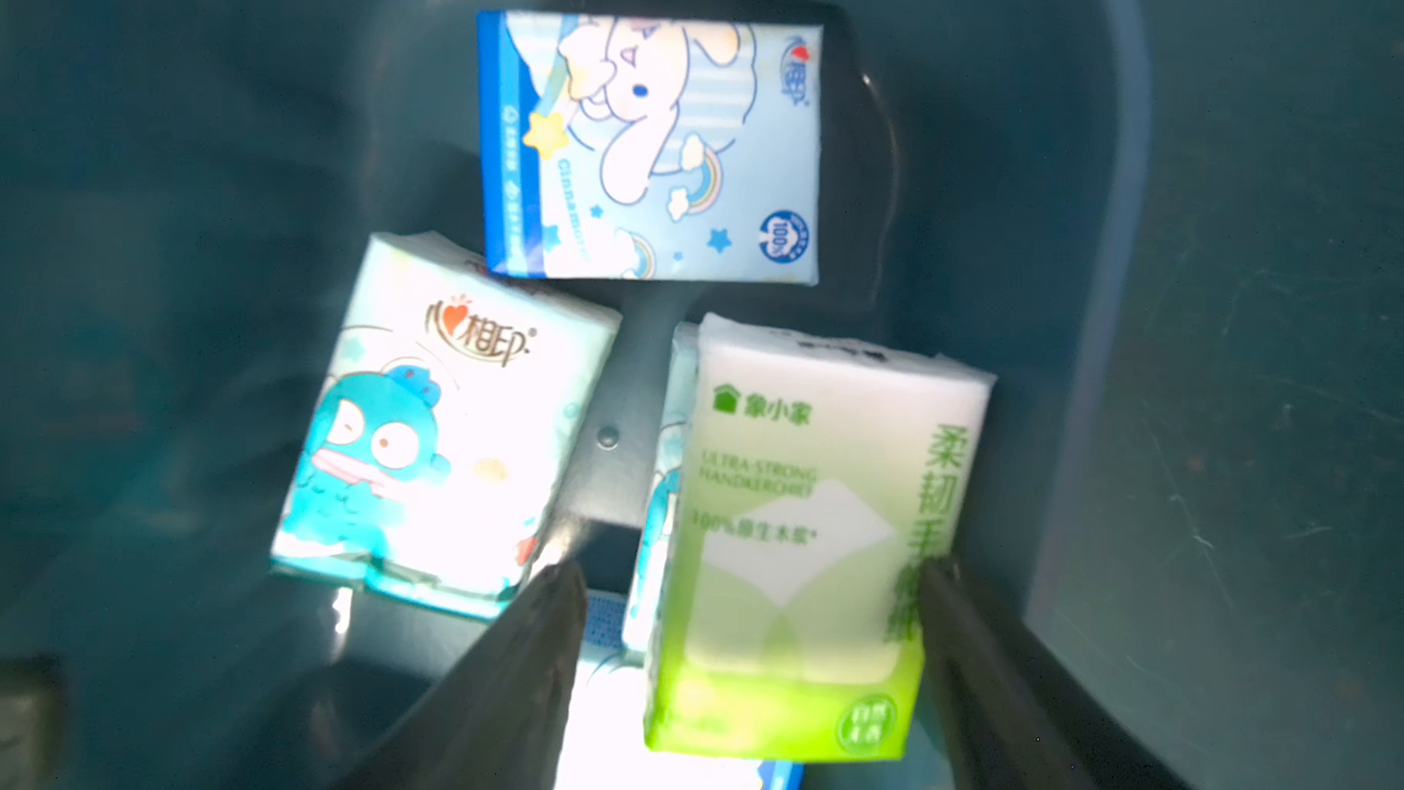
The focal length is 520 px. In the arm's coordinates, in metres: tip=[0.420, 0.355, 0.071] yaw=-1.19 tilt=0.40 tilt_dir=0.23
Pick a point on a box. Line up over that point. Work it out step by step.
Box: at (1104, 189)
Going straight down, the gripper lands at: (762, 618)
Gap right in the image ≈ 0.053 m
Gap up in the image ≈ 0.071 m
Image right, in the arm's axes = (cos(yaw), sin(yaw)) = (cos(-1.19), sin(-1.19)) = (0.372, -0.928)
Image up, in the arm's axes = (-sin(yaw), cos(yaw)) = (0.928, 0.372)
Move = gap right · image right + gap up · image up = 0.053 · (0.372, -0.928) + 0.071 · (0.928, 0.372) = (0.086, -0.023) m
Target = tip + move = (0.420, 0.355) + (0.086, -0.023) = (0.506, 0.332) m
Distance to move = √(0.086² + (-0.023)²) = 0.089 m
Lined up to begin with (within 0.02 m)? 0.089 ≥ 0.02, so no
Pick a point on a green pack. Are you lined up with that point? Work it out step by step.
Green pack: at (807, 507)
Going straight down, the gripper lands at: (762, 618)
Gap right in the image ≈ 0.006 m
Gap up in the image ≈ 0.021 m
Image right, in the arm's axes = (cos(yaw), sin(yaw)) = (cos(-1.19), sin(-1.19)) = (0.372, -0.928)
Image up, in the arm's axes = (-sin(yaw), cos(yaw)) = (0.928, 0.372)
Move = gap right · image right + gap up · image up = 0.006 · (0.372, -0.928) + 0.021 · (0.928, 0.372) = (0.022, 0.002) m
Target = tip + move = (0.420, 0.355) + (0.022, 0.002) = (0.442, 0.357) m
Distance to move = √(0.022² + 0.002²) = 0.022 m
Lined up (within 0.02 m)? 0.022 ≥ 0.02, so no
